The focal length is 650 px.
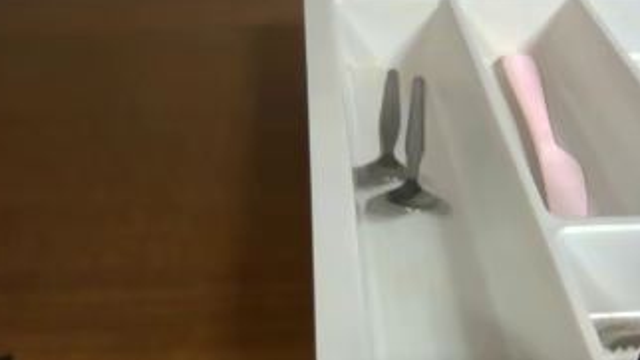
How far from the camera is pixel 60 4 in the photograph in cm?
50.2

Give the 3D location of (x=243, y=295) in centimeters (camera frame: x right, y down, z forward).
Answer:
(-3.4, 5.2, 29.4)

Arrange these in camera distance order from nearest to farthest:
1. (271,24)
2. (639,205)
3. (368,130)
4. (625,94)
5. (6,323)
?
(6,323) < (639,205) < (625,94) < (368,130) < (271,24)

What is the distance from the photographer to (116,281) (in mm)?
301

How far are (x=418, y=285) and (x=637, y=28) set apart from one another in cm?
25.3

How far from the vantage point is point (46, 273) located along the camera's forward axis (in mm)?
305

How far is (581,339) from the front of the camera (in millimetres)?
215

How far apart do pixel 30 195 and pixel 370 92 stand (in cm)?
20.5

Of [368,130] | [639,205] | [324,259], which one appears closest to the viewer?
[324,259]

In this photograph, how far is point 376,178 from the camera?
34.5 centimetres

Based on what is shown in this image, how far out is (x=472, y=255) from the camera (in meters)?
0.30

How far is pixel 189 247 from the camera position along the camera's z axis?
31.6 centimetres

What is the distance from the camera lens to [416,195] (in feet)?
1.09

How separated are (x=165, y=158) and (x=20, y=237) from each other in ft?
0.28

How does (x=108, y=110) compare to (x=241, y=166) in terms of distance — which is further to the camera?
(x=108, y=110)

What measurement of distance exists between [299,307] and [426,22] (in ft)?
0.70

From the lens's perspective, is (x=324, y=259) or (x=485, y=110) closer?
(x=324, y=259)

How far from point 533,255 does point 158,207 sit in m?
0.19

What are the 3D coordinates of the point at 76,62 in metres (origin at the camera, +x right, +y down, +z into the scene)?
(-0.166, -0.080, 0.440)

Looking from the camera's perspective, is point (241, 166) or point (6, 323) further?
point (241, 166)

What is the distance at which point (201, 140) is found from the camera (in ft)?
1.23

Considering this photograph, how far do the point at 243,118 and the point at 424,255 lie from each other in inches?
5.77

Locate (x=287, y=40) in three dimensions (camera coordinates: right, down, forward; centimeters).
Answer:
(-2.3, -9.9, 45.6)
